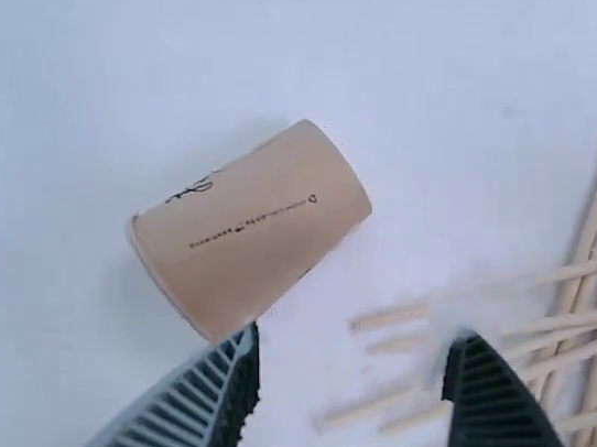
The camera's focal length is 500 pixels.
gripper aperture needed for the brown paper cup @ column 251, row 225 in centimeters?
5.6 centimeters
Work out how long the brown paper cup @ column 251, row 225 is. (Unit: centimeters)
8.6 centimeters
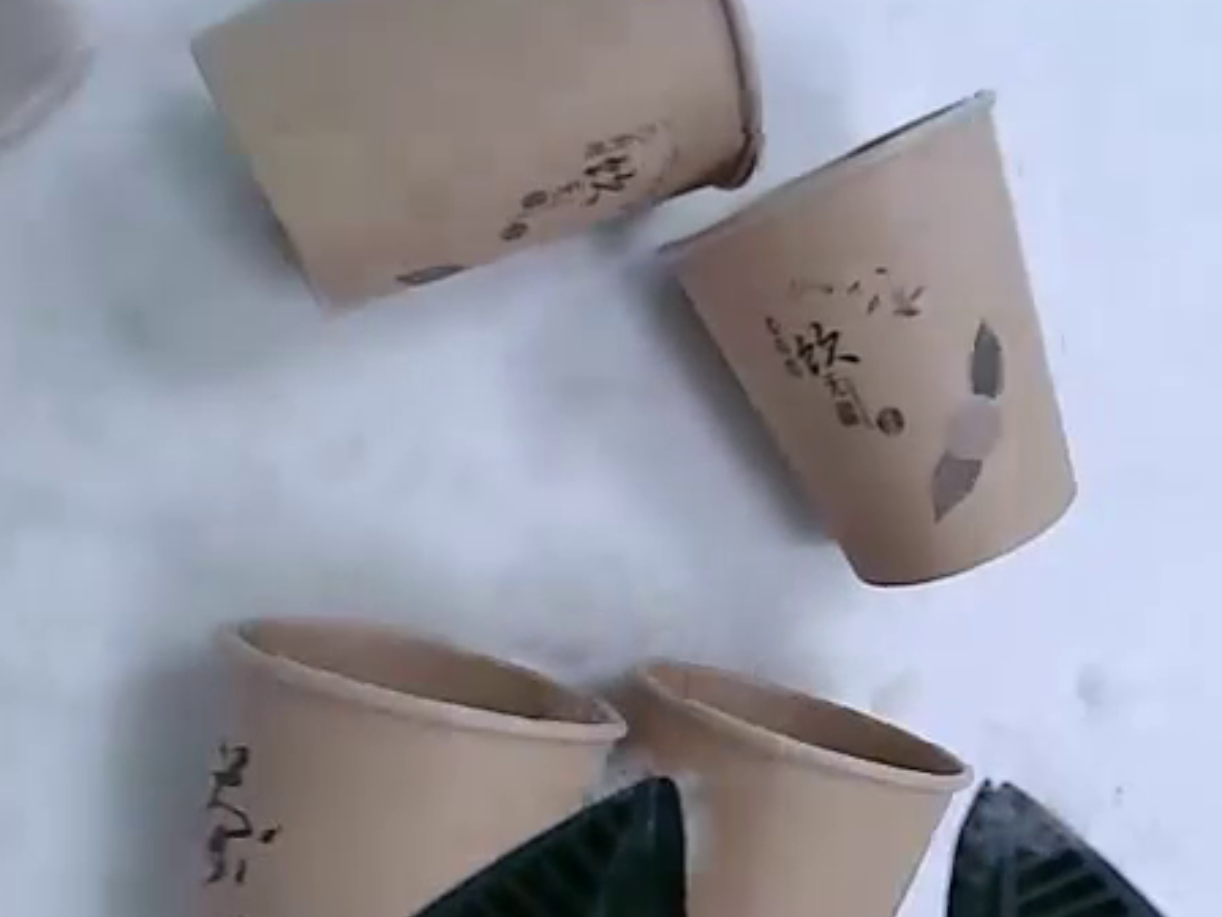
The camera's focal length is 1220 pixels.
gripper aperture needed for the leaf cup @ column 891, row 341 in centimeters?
5.8 centimeters
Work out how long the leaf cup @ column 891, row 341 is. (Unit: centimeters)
8.2 centimeters
